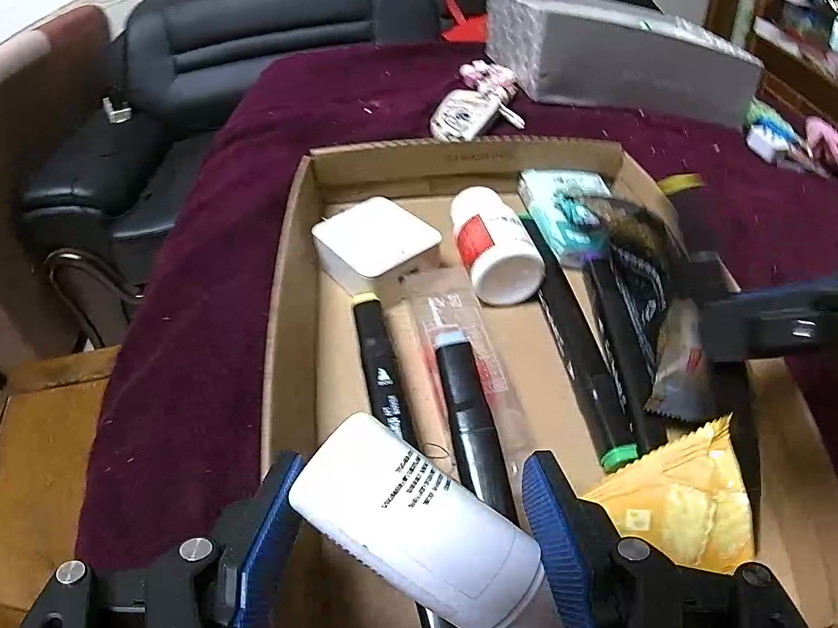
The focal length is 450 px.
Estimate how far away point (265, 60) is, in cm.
104.6
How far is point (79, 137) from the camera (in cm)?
90.9
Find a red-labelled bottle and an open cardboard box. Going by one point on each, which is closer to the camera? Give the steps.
Red-labelled bottle: pixel (494, 252), depth ~ 18.2 cm
Open cardboard box: pixel (461, 154), depth ~ 24.4 cm
Depths: 18.2 < 24.4
Closer to the camera: red-labelled bottle
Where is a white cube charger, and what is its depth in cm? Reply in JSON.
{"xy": [377, 249], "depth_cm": 19.7}
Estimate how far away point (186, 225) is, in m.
0.24
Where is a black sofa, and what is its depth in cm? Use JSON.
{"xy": [278, 36], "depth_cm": 102.6}
